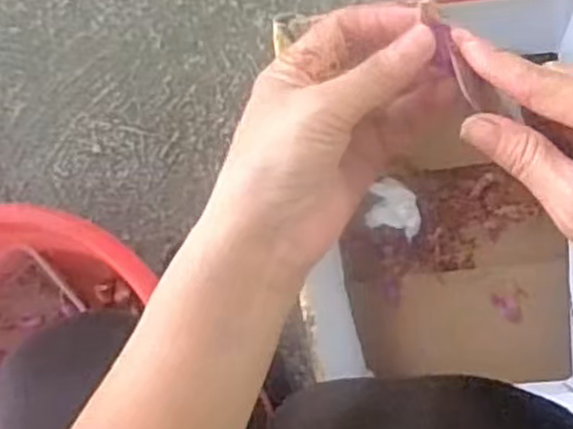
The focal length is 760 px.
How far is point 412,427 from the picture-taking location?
0.47 m

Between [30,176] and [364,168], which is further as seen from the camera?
[30,176]

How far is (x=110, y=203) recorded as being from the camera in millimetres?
855

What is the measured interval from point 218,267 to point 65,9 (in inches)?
24.66

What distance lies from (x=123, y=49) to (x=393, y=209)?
0.34 metres

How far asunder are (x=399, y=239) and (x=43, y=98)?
0.41 m

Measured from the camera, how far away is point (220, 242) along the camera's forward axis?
319 millimetres

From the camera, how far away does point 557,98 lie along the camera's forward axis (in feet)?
0.99

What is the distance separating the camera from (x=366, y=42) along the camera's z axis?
34.4cm

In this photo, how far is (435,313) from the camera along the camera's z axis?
78.6 cm

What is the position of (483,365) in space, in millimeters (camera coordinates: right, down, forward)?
(206, 159, 776)

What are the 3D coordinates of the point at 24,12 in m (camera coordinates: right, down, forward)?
(-0.277, -0.218, 0.866)

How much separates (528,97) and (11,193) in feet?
2.25

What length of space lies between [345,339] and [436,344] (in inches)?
4.57

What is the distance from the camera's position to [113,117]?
850 millimetres

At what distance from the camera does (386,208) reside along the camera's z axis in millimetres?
754

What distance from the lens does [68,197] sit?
0.86 meters

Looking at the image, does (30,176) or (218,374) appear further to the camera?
(30,176)

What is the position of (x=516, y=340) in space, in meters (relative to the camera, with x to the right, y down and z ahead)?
(0.238, 0.131, 0.764)

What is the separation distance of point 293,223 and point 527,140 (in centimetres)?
10.5
